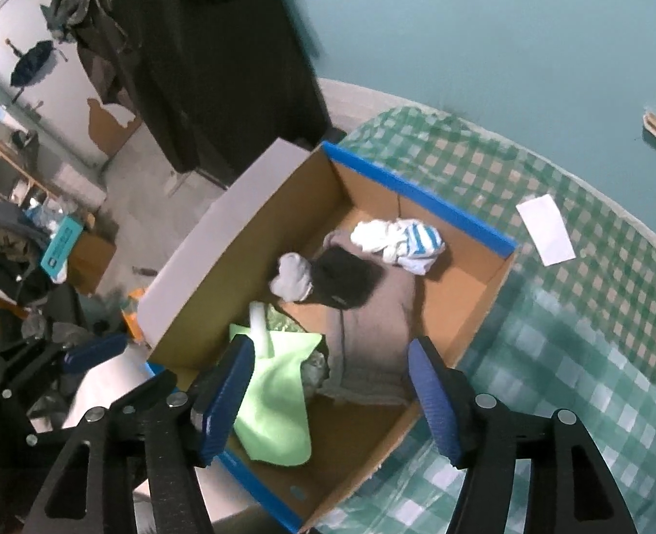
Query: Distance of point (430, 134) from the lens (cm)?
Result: 78.8 cm.
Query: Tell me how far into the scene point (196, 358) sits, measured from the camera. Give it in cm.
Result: I'd estimate 32.6 cm.
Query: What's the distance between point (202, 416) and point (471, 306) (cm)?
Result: About 30.6 cm, straight-line.
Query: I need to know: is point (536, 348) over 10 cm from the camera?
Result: Yes
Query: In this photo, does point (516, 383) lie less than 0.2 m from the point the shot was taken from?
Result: No
